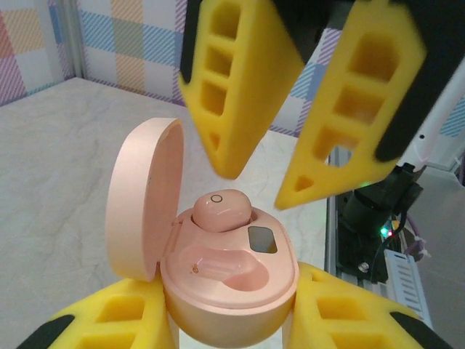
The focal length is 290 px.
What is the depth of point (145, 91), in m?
0.82
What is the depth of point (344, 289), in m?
0.07
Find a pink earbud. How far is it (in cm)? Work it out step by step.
Location: (221, 211)
Opposite edges: (193, 216), (251, 206)
Size in the image = √((251 - 193)² + (216 - 206)²) = 59 px
Actual size ≈ 2.0 cm
Depth = focal length × actual size / size in the image = 290 × 2.0 / 59 = 9.8 cm
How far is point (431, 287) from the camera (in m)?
0.40
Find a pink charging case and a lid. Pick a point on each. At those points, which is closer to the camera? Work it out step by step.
Pink charging case: pixel (225, 254), depth ≈ 8.2 cm
Lid: pixel (142, 201), depth ≈ 5.7 cm
Compare the depths: 5.7 < 8.2
Answer: lid
